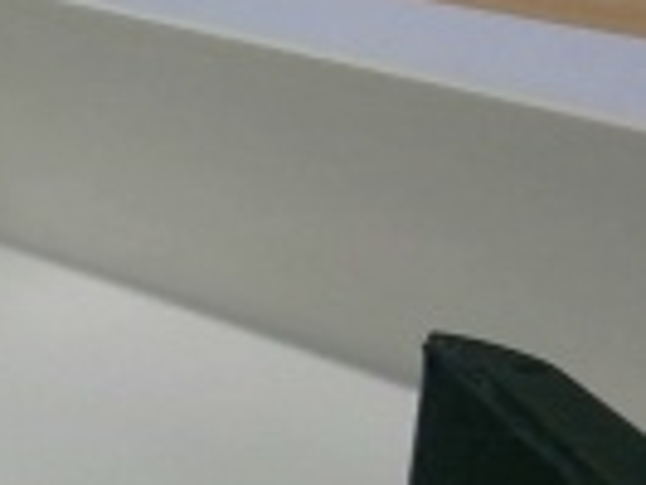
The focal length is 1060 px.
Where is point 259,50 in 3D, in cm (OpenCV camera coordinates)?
(-1.6, -4.5, 25.6)

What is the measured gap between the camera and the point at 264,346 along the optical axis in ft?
0.944

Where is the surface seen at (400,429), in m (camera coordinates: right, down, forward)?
(0.018, 0.046, 0.267)

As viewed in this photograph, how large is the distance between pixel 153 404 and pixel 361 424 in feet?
0.171

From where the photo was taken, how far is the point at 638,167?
0.236 meters

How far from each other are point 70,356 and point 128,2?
0.728 feet

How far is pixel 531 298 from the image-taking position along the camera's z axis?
257 mm

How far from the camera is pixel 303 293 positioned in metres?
0.280

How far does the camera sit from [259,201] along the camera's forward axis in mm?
273

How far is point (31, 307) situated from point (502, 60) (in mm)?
211

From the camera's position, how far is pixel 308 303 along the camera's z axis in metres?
0.281

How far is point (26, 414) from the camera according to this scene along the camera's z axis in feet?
0.849

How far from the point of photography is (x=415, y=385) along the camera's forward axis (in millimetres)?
279

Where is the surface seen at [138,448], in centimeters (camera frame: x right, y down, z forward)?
(-4.5, 5.0, 25.4)

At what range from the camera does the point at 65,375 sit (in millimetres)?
272

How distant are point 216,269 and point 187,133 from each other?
3.8 centimetres
